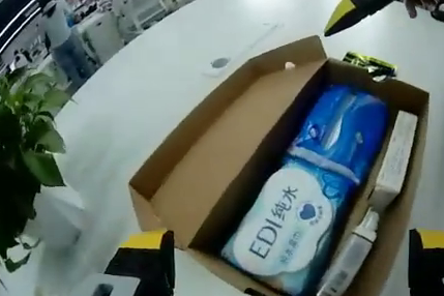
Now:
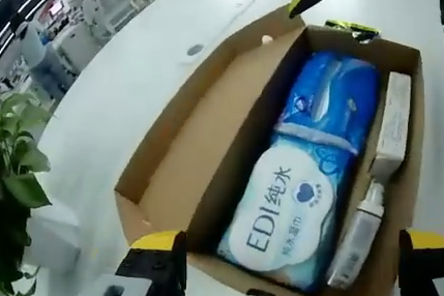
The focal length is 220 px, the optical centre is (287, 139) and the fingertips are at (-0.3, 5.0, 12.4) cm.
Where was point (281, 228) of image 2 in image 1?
[282, 239]
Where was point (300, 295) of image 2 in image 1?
out of view
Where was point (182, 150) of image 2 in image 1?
[199, 158]
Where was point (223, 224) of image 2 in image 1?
[229, 229]
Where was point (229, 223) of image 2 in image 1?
[235, 229]
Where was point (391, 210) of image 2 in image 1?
[383, 237]
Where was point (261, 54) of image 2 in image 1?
[283, 79]
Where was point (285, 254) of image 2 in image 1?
[282, 262]
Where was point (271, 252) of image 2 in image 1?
[270, 259]
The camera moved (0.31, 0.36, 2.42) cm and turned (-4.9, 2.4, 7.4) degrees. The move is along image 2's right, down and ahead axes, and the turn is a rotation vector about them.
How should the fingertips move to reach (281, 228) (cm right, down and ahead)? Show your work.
Same point in image 1: (282, 239)
Lens distortion: too large to triangulate
Depth ≈ 16.5 cm
Right of the camera ≈ -0.5 cm
Down from the camera ≈ 7.1 cm
Offset = (right, down, depth) − fingertips = (-0.5, 7.1, 16.5) − (-0.3, 5.0, 12.4) = (-0.2, 2.1, 4.1) cm
Between the fingers? no
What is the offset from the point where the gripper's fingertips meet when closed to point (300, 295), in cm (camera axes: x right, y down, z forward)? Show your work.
Same point in image 1: out of view, so can't triangulate
Depth ≈ 14.6 cm
Right of the camera ≈ 1.0 cm
Down from the camera ≈ 12.7 cm
Offset = (right, down, depth) − fingertips = (1.0, 12.7, 14.6) − (-0.3, 5.0, 12.4) = (1.3, 7.7, 2.2) cm
Between the fingers? no
